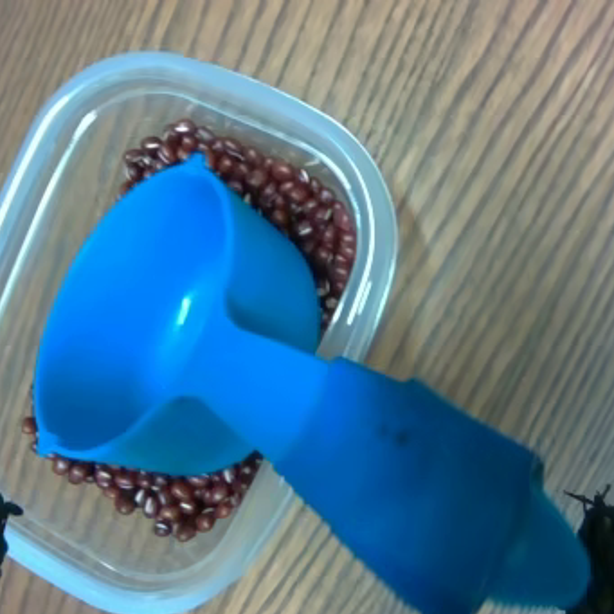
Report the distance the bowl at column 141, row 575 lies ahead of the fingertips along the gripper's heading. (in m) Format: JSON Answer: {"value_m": 0.057}
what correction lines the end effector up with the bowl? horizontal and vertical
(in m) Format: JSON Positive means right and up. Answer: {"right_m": -0.047, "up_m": -0.072}
